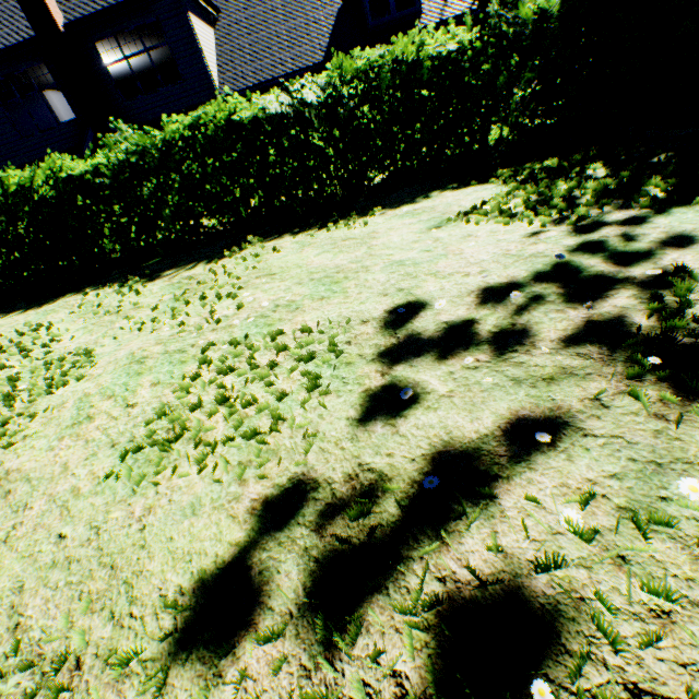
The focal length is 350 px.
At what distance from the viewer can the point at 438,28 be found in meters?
13.2

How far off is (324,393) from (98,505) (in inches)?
62.8

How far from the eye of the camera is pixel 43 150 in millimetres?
15484

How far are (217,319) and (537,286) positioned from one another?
123 inches

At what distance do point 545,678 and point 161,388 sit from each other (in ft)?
10.4

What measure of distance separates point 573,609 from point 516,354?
1.35 metres

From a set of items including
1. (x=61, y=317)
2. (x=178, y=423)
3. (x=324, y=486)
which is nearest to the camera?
(x=324, y=486)

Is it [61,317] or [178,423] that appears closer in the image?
[178,423]

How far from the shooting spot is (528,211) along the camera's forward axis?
3.85m

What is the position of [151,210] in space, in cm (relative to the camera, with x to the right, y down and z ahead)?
(-444, -312, 782)

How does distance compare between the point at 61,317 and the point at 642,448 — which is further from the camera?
the point at 61,317

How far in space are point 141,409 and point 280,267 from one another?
266cm

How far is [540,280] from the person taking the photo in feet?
9.03

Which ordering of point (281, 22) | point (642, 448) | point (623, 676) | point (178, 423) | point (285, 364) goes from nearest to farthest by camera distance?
point (623, 676)
point (642, 448)
point (178, 423)
point (285, 364)
point (281, 22)

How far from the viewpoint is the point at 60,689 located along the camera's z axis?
1.40 metres

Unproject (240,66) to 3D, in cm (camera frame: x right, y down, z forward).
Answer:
(-455, -1185, 1462)

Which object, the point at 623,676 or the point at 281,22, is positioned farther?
the point at 281,22

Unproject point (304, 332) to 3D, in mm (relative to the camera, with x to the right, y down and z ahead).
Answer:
(-418, -156, 3221)

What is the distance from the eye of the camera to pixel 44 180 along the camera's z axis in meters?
7.52

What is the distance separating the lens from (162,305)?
5406 mm

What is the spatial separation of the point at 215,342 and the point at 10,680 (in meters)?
2.48

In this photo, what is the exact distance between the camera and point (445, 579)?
51.5 inches

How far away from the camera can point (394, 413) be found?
2.07 meters
